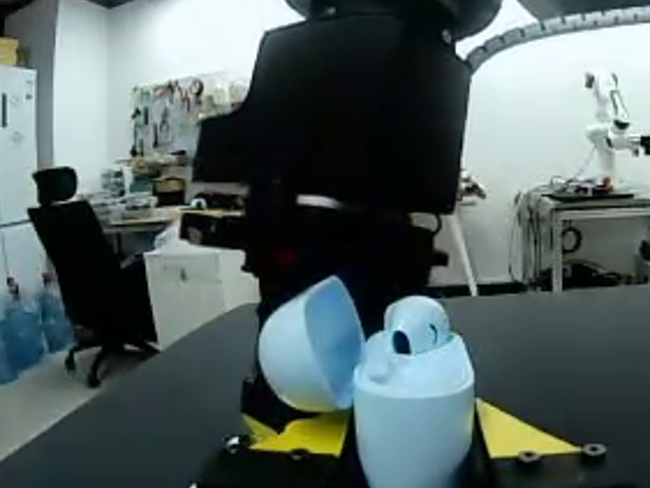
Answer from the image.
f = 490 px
### dist the earbud case at pixel (412, 438) to the spot at pixel (449, 290)? In cm, please.
Somewhere around 311.7 centimetres.

### From the camera's point of view, how much farther is the spot at pixel (352, 213) than the earbud case at pixel (412, 438)? In cm, please.
Something like 6.5 centimetres.

### depth from camera for the seated earbud at pixel (422, 322)
In cm, please.
Depth: 10.3 centimetres.

### How much distance lies between the spot at pixel (352, 213) and the seated earbud at pixel (422, 322), point to point? In cm, please.
Around 6.0 centimetres, point to point.

### What's the distance to the spot at pixel (126, 45) from the camera position? In cm, please.
About 357.6 centimetres.

### At what distance from the camera does the spot at pixel (86, 114) appear? In cm, please.
Estimated at 346.7 centimetres.

### Quick one: depth of the spot at pixel (449, 290)? In cm, please.
I'd estimate 309.4 centimetres.

